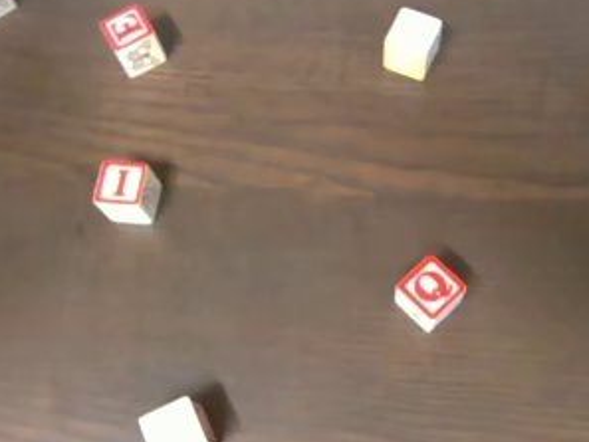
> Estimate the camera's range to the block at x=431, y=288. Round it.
About 0.37 meters.
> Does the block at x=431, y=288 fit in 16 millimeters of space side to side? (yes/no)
No
